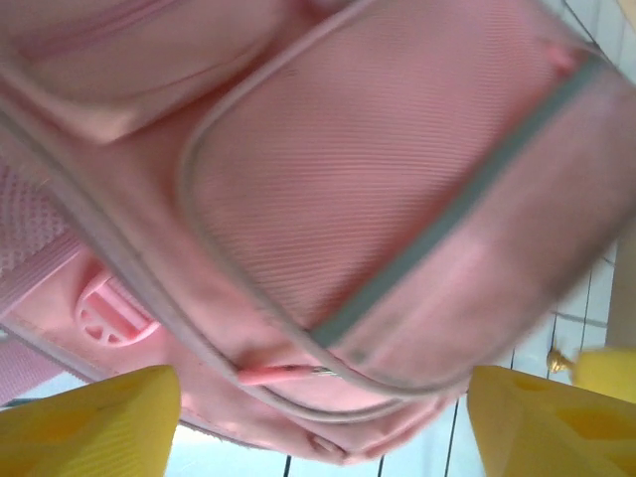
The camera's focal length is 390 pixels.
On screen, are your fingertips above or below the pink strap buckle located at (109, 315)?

Below.

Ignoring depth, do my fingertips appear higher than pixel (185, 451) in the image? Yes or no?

Yes.

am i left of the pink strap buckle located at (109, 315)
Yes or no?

No

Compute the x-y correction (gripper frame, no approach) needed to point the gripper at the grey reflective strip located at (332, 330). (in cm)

0.4 cm right, then 2.3 cm down.

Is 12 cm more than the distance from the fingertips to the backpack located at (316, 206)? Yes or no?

Yes

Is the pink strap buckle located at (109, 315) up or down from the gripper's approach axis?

Down.

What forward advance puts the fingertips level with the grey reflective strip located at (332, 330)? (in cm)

4.8 cm forward.

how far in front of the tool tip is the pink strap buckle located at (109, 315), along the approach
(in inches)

Approx. 2.6 in.

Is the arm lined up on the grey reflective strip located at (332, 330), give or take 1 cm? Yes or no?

No

